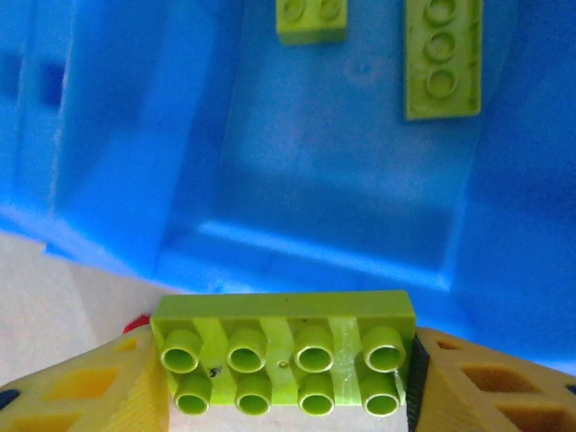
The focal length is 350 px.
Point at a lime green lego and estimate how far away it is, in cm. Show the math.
Position in the image: (443, 74)
Opposite edges: (406, 59), (481, 59)
Span in pixels = 481 - 406 = 75 px
True span: about 3.2 cm
Distance = focal length * true span / span in pixels = 350 * 3.2 / 75 = 14.9 cm
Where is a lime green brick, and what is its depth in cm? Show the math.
Position in the image: (304, 22)
Opposite edges: (276, 22), (346, 22)
Span in pixels = 346 - 276 = 70 px
True span: about 3.2 cm
Distance = focal length * true span / span in pixels = 350 * 3.2 / 70 = 16.0 cm
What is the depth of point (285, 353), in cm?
8.7
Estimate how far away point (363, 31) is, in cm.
17.4
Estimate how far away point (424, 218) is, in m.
0.178
